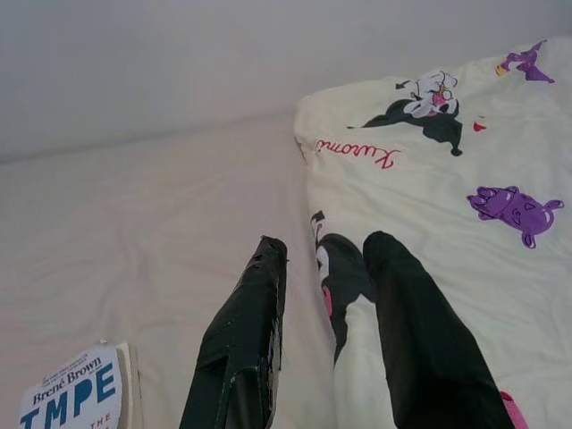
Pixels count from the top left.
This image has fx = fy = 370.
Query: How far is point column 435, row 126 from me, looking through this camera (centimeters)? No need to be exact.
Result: Its depth is about 66 cm.
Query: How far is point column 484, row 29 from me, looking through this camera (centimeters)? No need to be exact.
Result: Its depth is about 83 cm.
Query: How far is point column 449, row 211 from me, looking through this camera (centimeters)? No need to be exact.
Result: Its depth is about 51 cm.
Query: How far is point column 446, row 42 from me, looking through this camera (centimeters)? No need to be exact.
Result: Its depth is about 85 cm.
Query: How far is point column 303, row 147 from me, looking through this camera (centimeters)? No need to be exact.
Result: Its depth is about 74 cm.
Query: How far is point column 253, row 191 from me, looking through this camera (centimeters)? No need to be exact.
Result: Its depth is about 71 cm.
